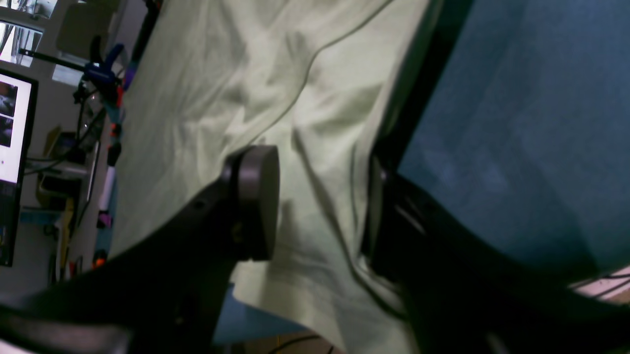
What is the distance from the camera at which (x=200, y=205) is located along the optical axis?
0.08 meters
